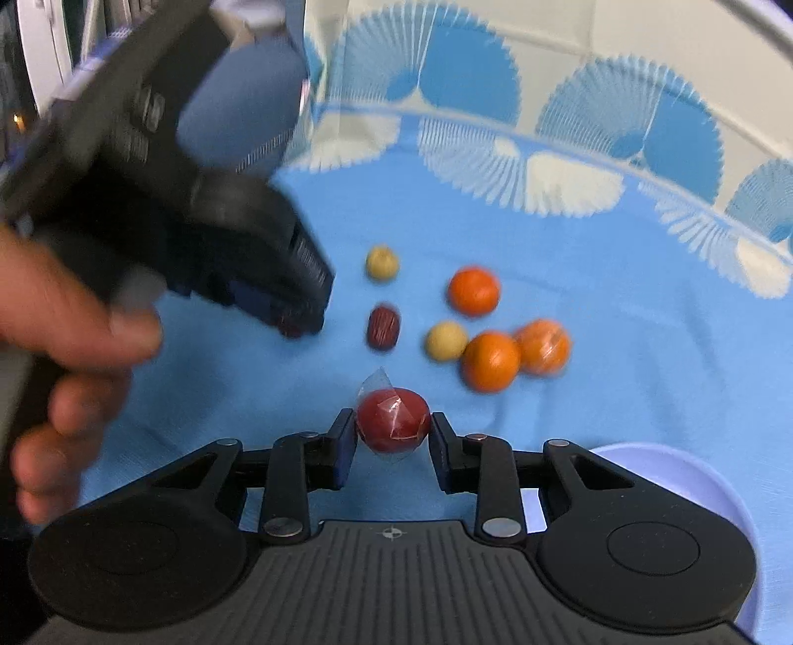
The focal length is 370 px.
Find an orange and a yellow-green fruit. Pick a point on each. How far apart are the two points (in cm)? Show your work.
Orange: pixel (491, 356), depth ≈ 21.2 cm
Yellow-green fruit: pixel (447, 339), depth ≈ 23.2 cm
Gap across the image ≈ 2.6 cm
Depth gap = 23.2 - 21.2 = 2.0 cm
Straight-line distance = √(gap across the image² + depth gap²) = √(2.6² + 2.0²) = 3.3 cm
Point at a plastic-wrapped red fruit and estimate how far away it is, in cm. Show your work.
Pixel: (392, 417)
Edges: (392, 388), (395, 453)
Apparent size = √((395 - 392)² + (453 - 388)²) = 65 px
Physical size ≈ 2.6 cm
Depth = focal length × physical size / apparent size = 370 × 2.6 / 65 = 14.8 cm
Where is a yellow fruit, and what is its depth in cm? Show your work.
Pixel: (381, 260)
Edges: (369, 252), (394, 276)
Apparent size = √((394 - 369)² + (276 - 252)²) = 35 px
Physical size ≈ 2.7 cm
Depth = focal length × physical size / apparent size = 370 × 2.7 / 35 = 28.5 cm
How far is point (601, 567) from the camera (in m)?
0.041
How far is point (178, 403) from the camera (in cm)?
21.5
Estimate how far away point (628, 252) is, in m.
0.309
